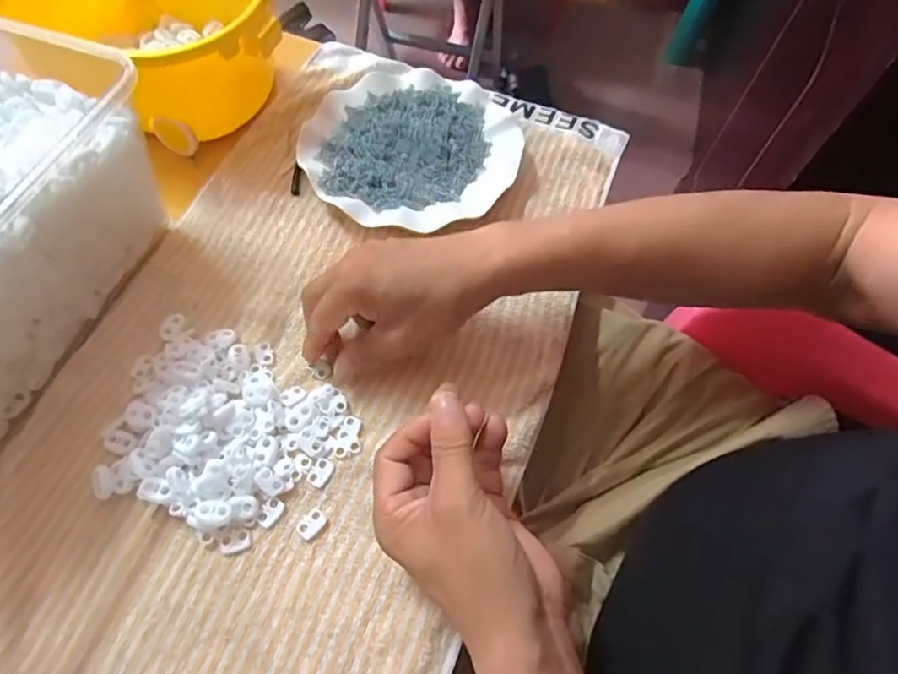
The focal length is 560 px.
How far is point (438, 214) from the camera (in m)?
0.477
